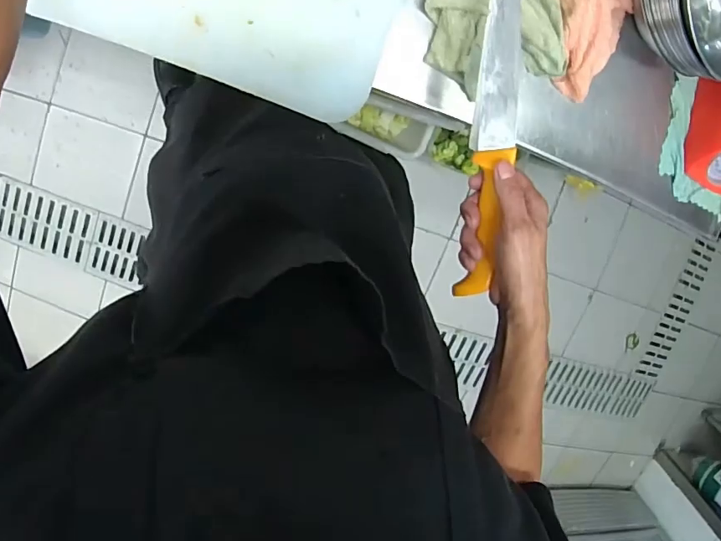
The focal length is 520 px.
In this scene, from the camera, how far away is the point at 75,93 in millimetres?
1203

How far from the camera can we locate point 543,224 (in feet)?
1.385

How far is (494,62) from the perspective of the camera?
16.68 inches

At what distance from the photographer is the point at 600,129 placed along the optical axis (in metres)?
0.568

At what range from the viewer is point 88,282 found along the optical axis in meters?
1.374

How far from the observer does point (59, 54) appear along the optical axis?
3.741 feet

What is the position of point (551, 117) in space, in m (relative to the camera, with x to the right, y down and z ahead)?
(0.231, -0.165, 0.557)

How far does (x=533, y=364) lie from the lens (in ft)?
1.425

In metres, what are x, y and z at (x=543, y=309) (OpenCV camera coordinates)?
(0.161, 0.038, 0.431)

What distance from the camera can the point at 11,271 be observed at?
1.347m

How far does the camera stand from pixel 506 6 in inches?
15.93
